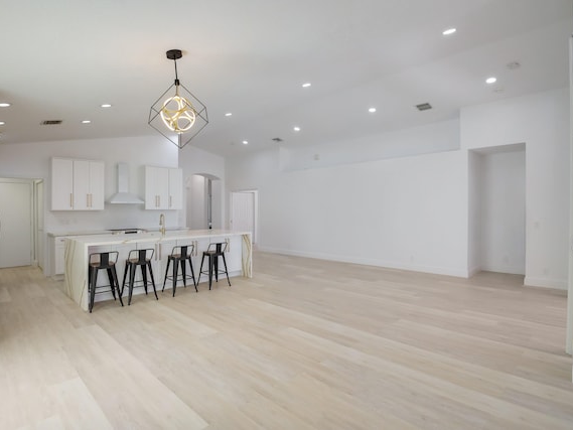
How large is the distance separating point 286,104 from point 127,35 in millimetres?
3906

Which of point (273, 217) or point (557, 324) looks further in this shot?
point (273, 217)

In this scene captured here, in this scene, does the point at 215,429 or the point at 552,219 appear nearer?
the point at 215,429

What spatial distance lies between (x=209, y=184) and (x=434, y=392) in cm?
1140

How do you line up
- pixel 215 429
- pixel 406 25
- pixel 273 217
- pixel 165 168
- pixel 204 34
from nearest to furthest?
pixel 215 429 → pixel 204 34 → pixel 406 25 → pixel 165 168 → pixel 273 217

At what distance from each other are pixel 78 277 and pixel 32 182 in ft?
13.1

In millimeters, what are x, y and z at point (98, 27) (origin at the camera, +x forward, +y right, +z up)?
(2366, -1396, 1386)

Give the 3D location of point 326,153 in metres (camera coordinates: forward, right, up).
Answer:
(8.97, 1.08, 1.67)

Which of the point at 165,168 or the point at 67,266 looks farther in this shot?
the point at 165,168

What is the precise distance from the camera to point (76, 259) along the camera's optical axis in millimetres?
4528

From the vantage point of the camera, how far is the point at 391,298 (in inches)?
192

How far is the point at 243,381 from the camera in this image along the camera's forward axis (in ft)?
8.02

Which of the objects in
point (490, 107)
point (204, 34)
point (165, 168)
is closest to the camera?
point (204, 34)

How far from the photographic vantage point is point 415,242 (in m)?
7.01

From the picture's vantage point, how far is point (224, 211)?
11.3m

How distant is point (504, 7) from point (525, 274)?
192 inches

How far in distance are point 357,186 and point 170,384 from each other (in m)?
6.35

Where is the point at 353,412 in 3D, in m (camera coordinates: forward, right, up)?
(2.10, 0.42, -1.25)

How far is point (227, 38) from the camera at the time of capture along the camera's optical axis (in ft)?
9.82

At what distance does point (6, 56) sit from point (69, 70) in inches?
21.8

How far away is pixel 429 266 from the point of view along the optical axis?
22.3ft

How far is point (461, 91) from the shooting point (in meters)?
5.68

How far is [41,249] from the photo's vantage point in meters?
6.59
